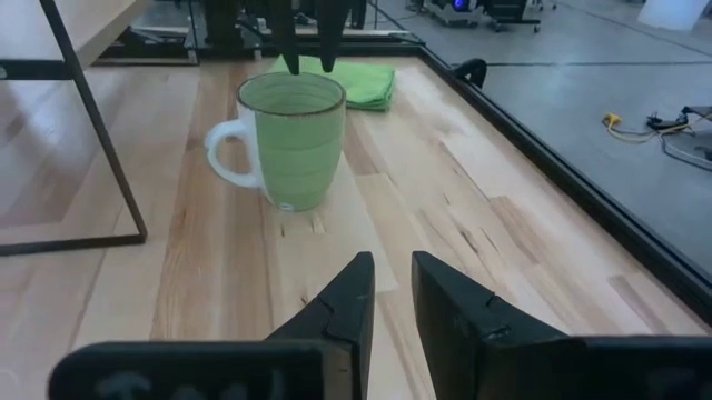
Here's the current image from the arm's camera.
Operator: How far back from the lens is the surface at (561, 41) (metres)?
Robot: 4.049 metres
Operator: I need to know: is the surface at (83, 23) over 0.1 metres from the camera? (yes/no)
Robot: yes
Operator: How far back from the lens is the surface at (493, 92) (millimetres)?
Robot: 2868 millimetres
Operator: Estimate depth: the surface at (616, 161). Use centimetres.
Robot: 218.1 centimetres
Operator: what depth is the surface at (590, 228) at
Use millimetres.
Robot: 355 millimetres
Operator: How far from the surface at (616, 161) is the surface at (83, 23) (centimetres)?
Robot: 262.6 centimetres
